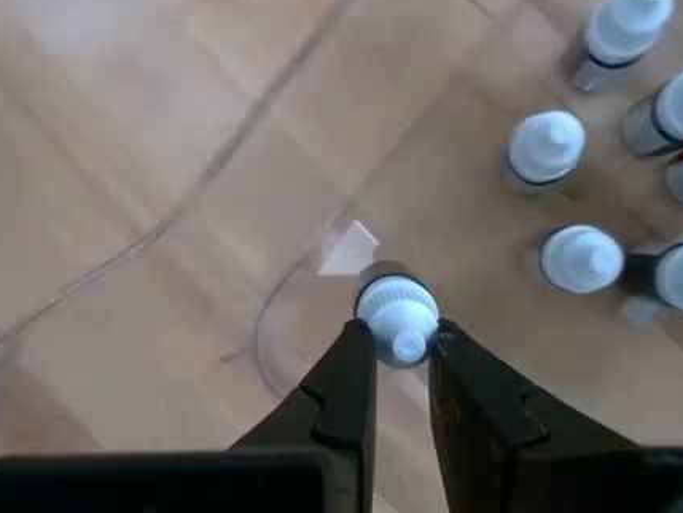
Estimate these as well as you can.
Work out whether pixel x=640, y=258 or the food coloring bottle at x=397, y=311 is the more distant one.
pixel x=640, y=258

Could you estimate how far pixel x=594, y=357 is from the camera in meters? Leave out the unit.
0.169

How far is pixel x=460, y=359 located from the food coloring bottle at x=397, y=311 in meters? Leave out the unit.
0.021

Can you tell me whether pixel x=422, y=150 or pixel x=338, y=370 is closer to the camera?
pixel x=338, y=370

Is it the case that pixel x=460, y=359 lies farther from the camera than pixel x=253, y=399? Return a boolean.
false

Distance of pixel x=577, y=61 from the lens in meters? Leave out the unit.
0.167

